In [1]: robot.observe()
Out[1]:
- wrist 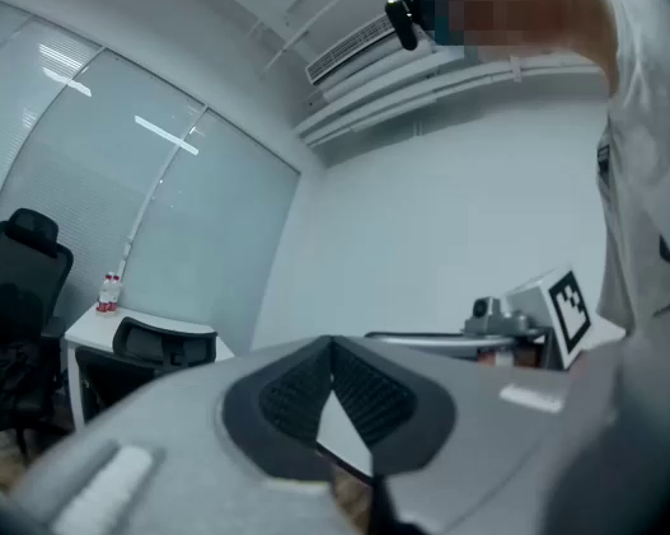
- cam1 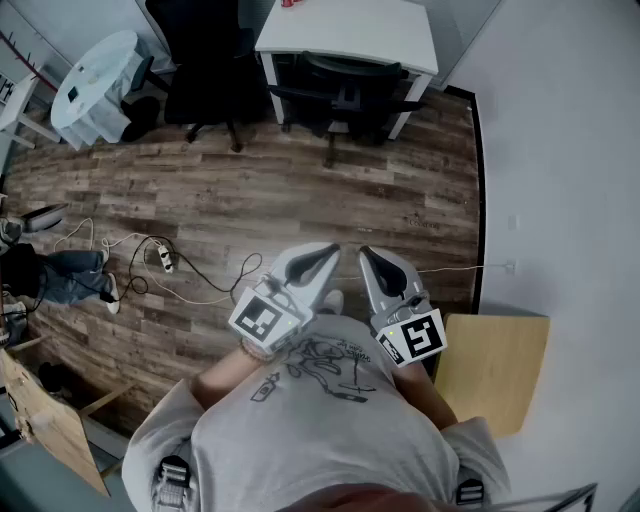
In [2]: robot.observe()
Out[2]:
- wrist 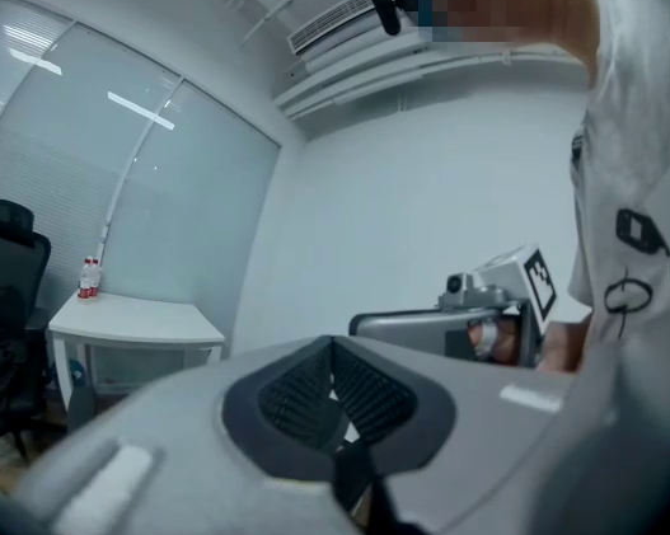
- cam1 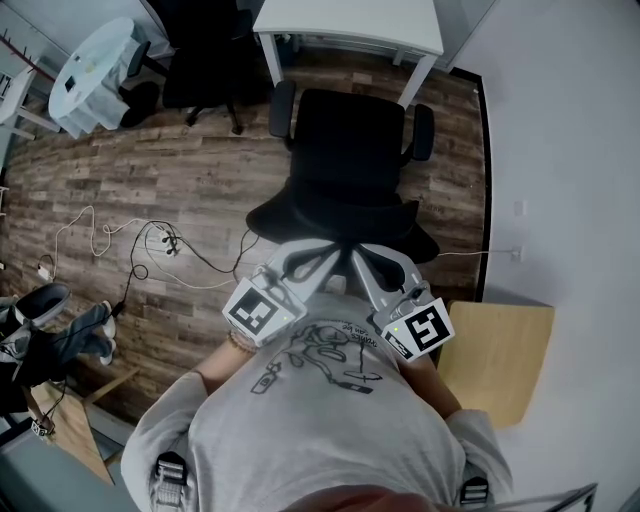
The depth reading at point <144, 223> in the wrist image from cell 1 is 89.9 centimeters.
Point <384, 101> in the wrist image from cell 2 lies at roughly 135.7 centimeters from the camera.
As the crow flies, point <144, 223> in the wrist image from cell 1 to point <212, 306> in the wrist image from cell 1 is 78.5 centimeters.
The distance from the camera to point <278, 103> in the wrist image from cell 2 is 142.0 centimeters.
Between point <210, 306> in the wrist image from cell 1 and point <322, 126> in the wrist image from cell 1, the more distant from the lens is point <322, 126> in the wrist image from cell 1.
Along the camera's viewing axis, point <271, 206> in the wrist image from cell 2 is 169.4 centimeters out.
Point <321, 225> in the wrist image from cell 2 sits 152.1 centimeters from the camera.
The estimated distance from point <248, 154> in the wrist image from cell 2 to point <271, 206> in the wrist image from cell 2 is 52.6 centimeters.
